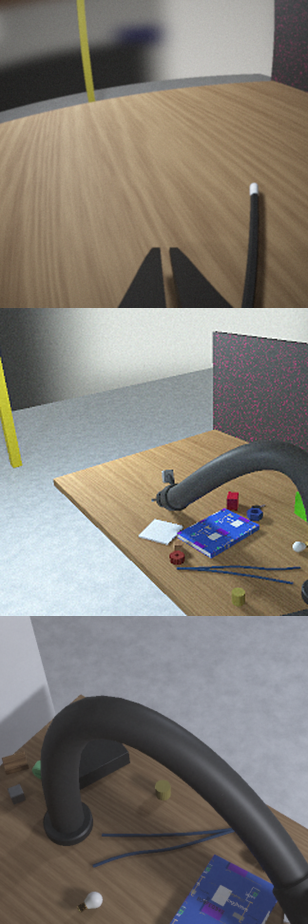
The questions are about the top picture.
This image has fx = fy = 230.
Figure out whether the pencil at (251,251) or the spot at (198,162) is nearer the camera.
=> the pencil at (251,251)
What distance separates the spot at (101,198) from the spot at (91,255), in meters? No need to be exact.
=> 0.06 m
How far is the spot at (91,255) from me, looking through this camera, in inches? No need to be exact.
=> 6 in
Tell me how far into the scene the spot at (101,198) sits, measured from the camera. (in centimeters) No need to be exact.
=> 20 cm
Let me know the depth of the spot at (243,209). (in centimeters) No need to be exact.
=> 17 cm
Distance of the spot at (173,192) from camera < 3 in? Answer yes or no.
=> no
